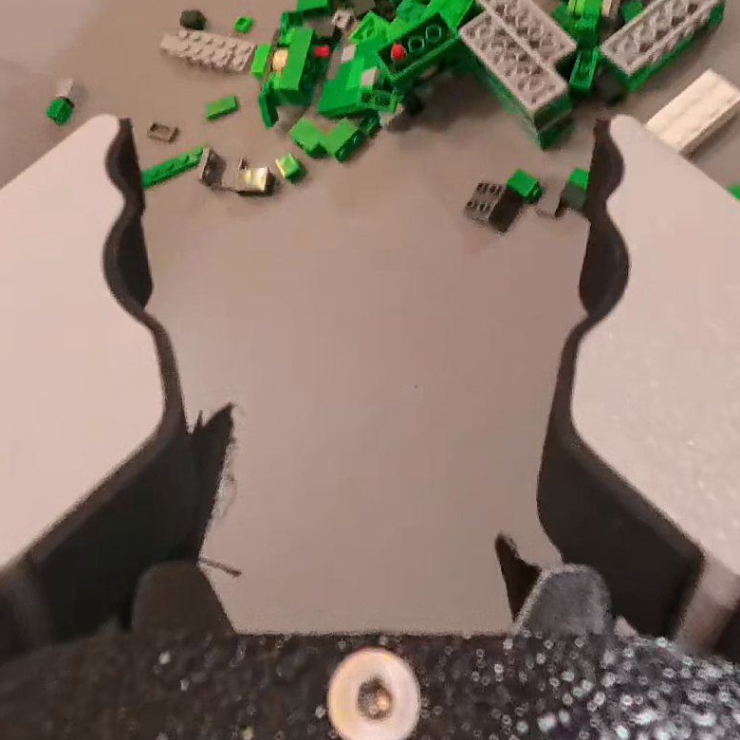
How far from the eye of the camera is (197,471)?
1.024 ft

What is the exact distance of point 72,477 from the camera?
72 millimetres

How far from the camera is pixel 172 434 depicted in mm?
76

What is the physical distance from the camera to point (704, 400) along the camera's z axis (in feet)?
0.26

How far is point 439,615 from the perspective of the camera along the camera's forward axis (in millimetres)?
274

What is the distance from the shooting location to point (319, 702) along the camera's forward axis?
2.25 inches
